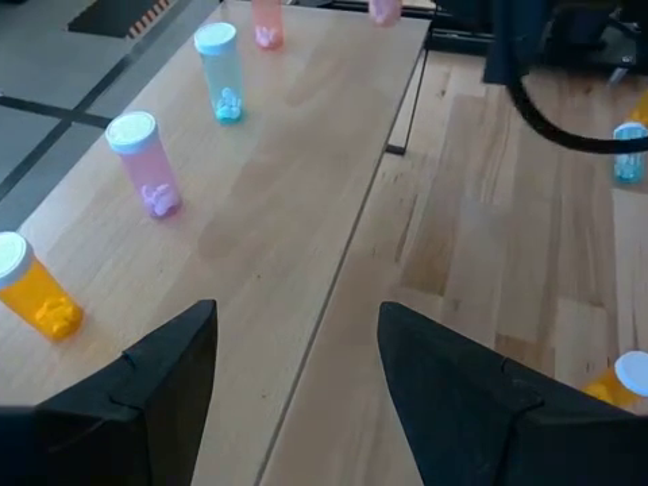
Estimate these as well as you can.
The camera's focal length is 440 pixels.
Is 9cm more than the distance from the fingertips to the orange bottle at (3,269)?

no

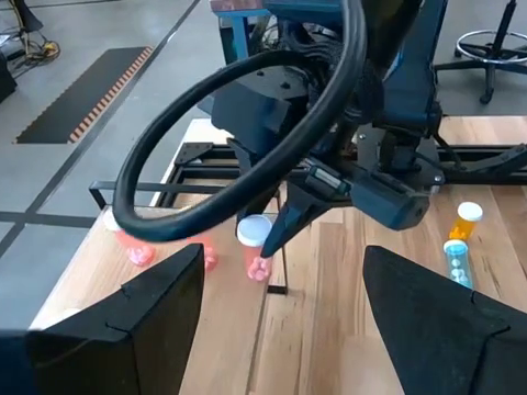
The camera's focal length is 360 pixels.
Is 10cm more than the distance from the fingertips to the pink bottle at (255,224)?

no

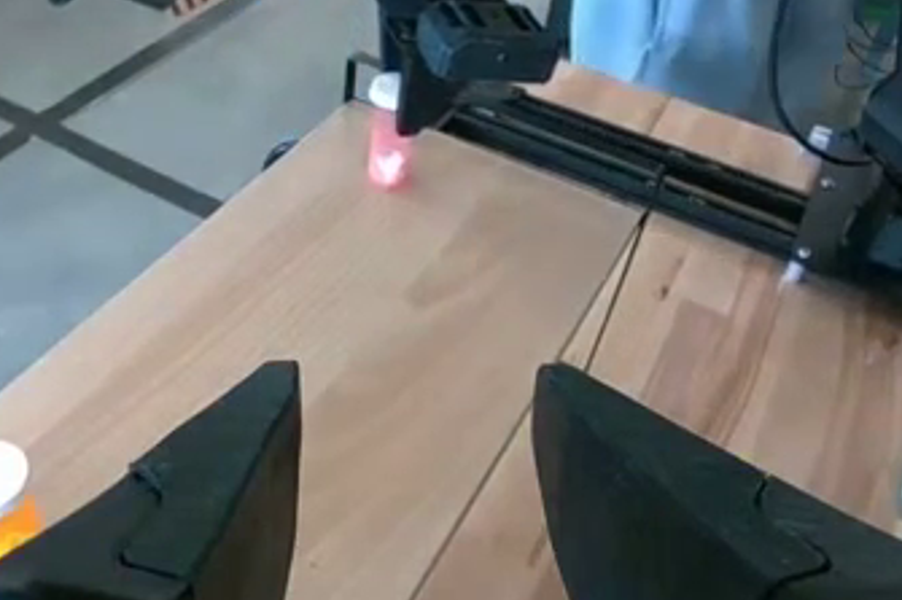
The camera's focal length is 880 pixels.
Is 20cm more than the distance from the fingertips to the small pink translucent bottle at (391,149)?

no

